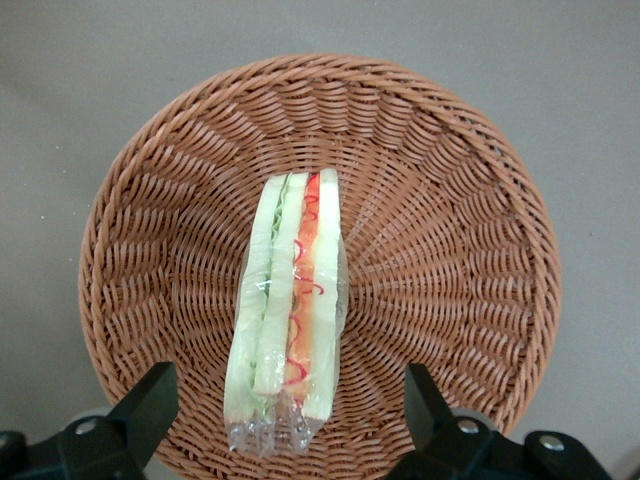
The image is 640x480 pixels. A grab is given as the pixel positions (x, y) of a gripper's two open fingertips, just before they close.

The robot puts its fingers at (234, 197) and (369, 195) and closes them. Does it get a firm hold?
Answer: No

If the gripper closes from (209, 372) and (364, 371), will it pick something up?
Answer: Yes

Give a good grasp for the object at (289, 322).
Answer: [[199, 349], [375, 350]]

